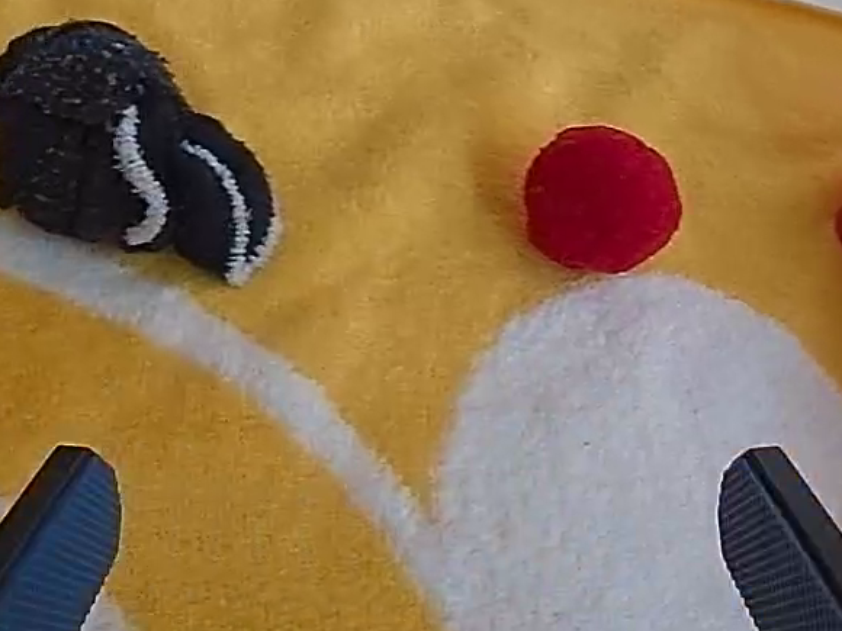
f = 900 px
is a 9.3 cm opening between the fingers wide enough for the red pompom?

yes

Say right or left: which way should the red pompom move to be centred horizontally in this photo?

left

